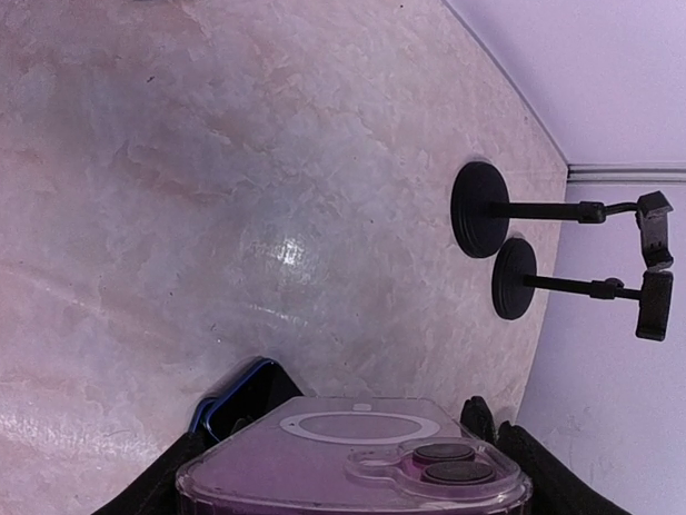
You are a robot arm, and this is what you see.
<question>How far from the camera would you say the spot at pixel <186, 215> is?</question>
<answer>Maybe 23.5 cm.</answer>
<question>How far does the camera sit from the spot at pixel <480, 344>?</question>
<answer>47.1 cm from the camera.</answer>
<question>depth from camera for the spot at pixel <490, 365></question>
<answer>Around 49.5 cm.</answer>
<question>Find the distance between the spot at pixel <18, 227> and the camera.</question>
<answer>About 16.8 cm from the camera.</answer>
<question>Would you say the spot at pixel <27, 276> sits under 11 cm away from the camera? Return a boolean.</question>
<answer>false</answer>
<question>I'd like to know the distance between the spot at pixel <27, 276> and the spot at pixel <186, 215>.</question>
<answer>Roughly 10.8 cm in a straight line.</answer>
